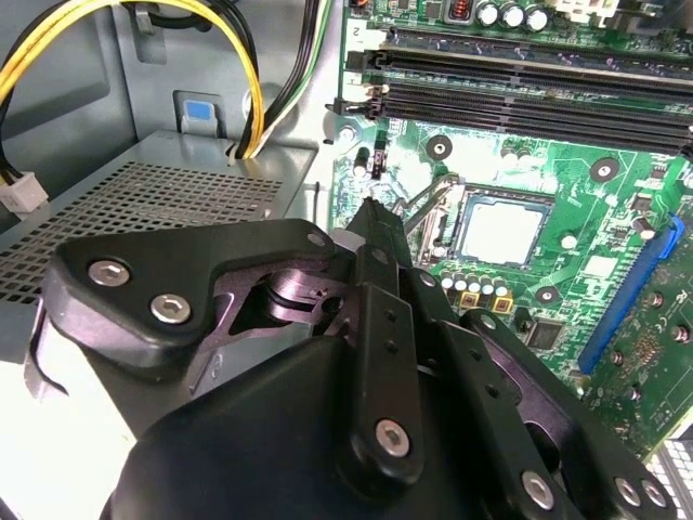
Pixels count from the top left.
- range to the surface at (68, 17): 12.2 cm.
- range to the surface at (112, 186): 17.0 cm.
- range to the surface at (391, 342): 8.6 cm.
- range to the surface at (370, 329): 8.7 cm.
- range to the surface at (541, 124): 18.2 cm.
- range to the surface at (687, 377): 17.5 cm.
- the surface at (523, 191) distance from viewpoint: 20.5 cm.
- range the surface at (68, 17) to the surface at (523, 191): 18.8 cm.
